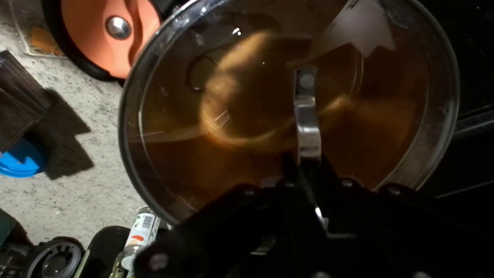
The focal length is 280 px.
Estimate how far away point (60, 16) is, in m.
0.15
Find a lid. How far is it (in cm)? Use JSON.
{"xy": [208, 130], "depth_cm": 23.4}
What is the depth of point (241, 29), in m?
0.18
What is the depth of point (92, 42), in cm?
15.7
